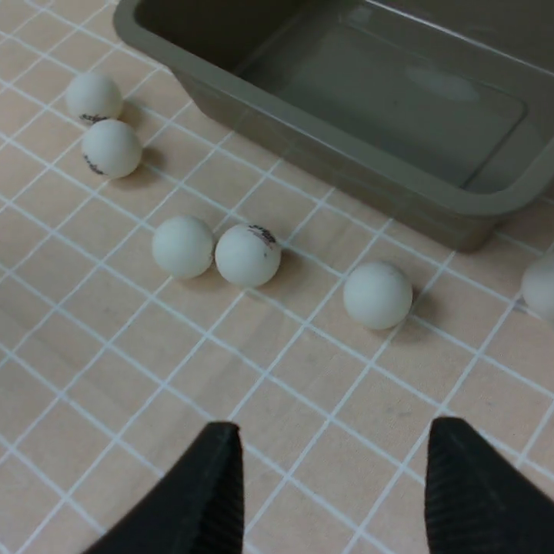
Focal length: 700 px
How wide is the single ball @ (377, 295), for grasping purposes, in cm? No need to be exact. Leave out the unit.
4

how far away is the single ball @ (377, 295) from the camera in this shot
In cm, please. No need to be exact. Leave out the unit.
39

